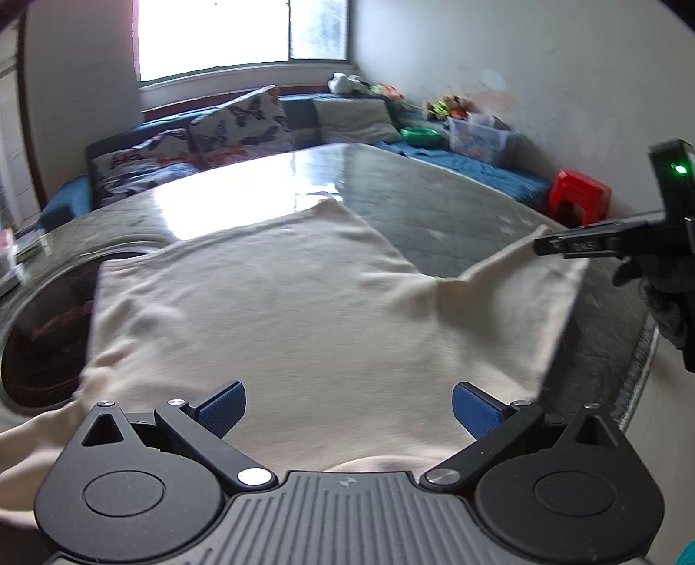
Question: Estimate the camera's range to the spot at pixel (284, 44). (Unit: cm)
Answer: 221.5 centimetres, roughly.

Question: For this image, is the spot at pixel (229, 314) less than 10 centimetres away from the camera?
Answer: no

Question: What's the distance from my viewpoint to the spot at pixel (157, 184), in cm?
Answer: Maybe 135.0 centimetres.

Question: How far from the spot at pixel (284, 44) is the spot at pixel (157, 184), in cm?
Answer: 200.7 centimetres or so.

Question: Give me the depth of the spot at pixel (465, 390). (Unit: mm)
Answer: 128 millimetres or so.

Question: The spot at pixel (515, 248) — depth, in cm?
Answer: 27.4 centimetres or so.

